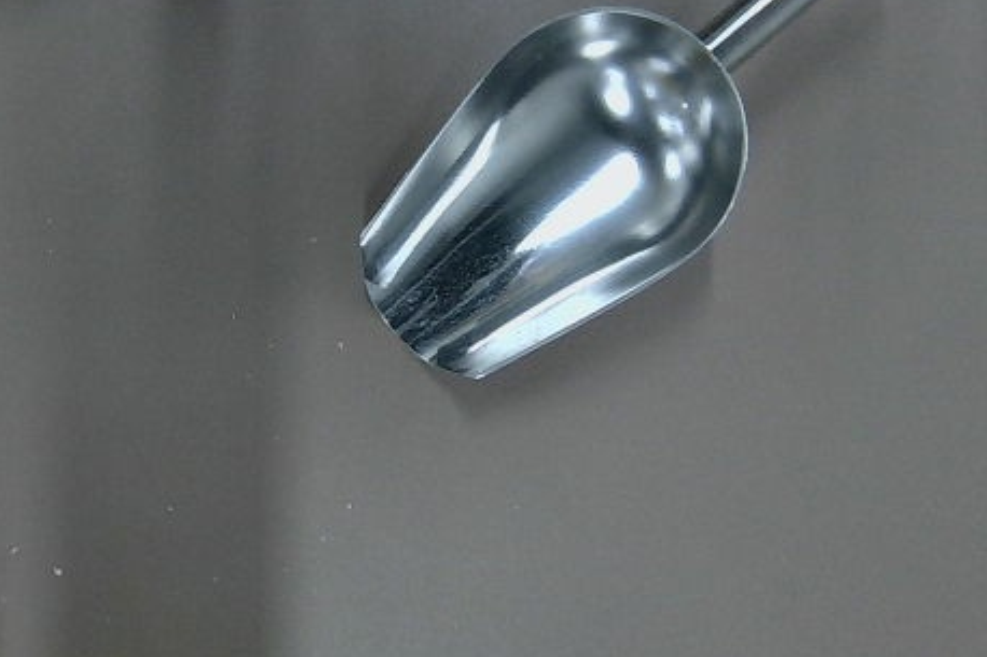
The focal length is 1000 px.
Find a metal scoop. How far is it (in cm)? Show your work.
Pixel: (587, 169)
Edges: (582, 12), (742, 172)
Apparent size = √((742 − 582)² + (172 − 12)²) = 226 px
Actual size ≈ 7.9 cm
Distance from the camera = focal length × actual size / apparent size = 1000 × 7.9 / 226 = 35.0 cm
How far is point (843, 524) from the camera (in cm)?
37.9
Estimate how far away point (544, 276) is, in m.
0.362
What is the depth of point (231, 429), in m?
0.389
